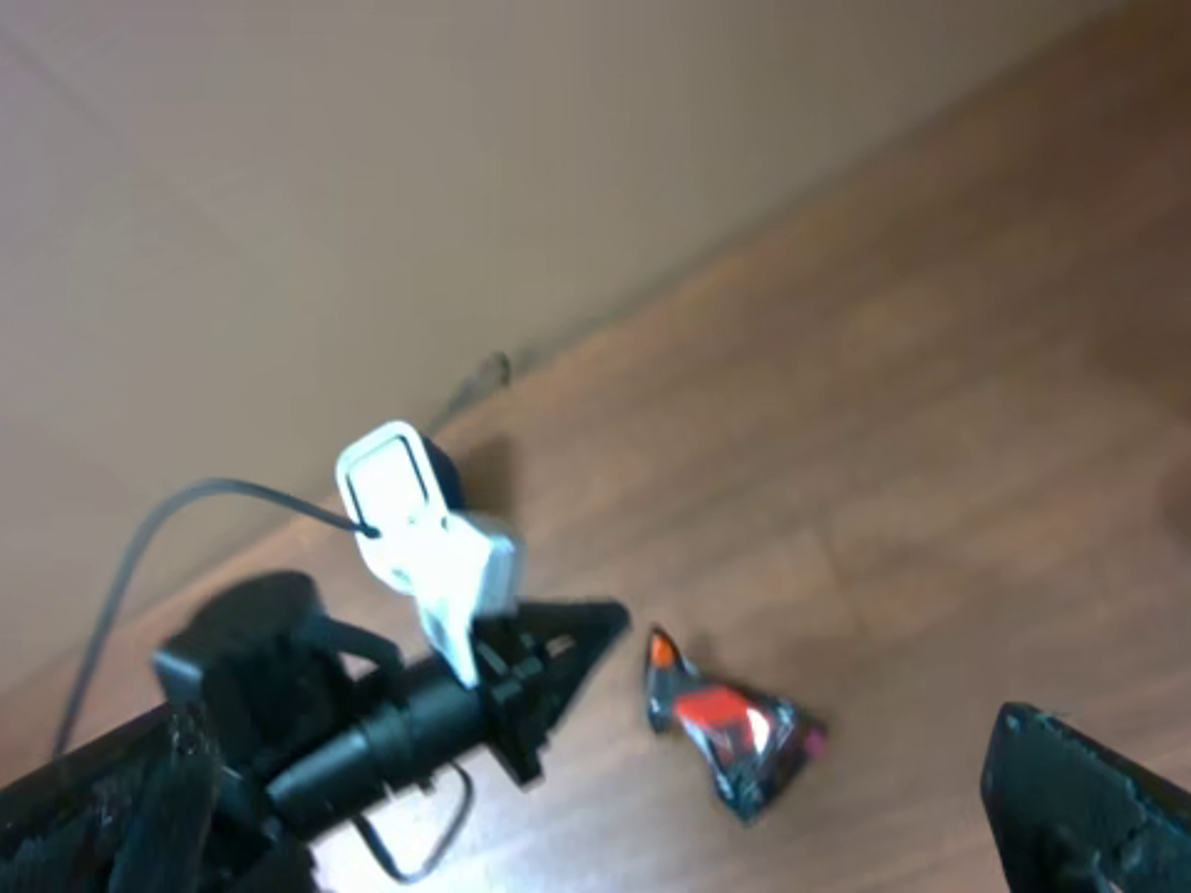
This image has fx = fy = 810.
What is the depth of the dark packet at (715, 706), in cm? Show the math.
Actual size: about 12.7 cm
Endpoints: (649, 640), (789, 780)
Size in the image = sqrt((789 - 649)^2 + (780 - 640)^2) = 198 px
Distance from the camera = focal length * actual size / size in the image = 810 * 12.7 / 198 = 52.0 cm
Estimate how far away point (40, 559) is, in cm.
81.9
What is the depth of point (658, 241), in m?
0.739
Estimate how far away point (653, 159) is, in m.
0.676
